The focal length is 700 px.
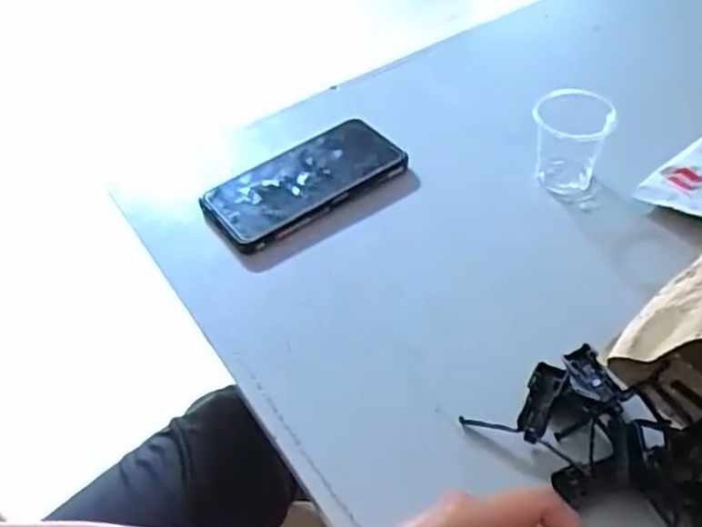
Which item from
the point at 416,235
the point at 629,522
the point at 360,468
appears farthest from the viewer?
the point at 416,235

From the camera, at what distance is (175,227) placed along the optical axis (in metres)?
0.615

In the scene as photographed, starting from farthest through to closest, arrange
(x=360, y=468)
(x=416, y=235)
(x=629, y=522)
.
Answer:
1. (x=416, y=235)
2. (x=360, y=468)
3. (x=629, y=522)

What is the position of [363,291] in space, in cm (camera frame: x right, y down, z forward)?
(1.0, 2.2, 54.1)

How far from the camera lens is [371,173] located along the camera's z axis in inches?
23.14

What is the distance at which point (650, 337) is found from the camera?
0.413m

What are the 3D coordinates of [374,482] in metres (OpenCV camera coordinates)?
(0.017, 0.159, 0.504)

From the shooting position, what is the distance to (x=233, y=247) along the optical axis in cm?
55.8

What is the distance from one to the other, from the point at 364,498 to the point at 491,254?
0.701 feet

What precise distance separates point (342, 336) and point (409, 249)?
9.2 centimetres

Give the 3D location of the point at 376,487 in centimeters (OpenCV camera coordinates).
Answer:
(1.9, 16.2, 50.3)

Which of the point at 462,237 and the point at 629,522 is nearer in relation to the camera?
the point at 629,522

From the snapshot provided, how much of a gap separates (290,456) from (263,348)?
101mm

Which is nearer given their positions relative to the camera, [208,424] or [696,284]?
[696,284]

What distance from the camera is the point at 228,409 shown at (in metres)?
0.588

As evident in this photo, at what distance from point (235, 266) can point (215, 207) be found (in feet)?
0.202

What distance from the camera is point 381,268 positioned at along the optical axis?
55.2 cm

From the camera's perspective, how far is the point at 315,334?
520mm

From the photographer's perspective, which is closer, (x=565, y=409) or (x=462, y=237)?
(x=565, y=409)

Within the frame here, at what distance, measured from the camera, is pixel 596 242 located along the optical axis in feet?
1.798

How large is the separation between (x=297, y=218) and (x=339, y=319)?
0.091m

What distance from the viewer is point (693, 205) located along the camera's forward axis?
0.548 meters

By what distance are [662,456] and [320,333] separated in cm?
24.2
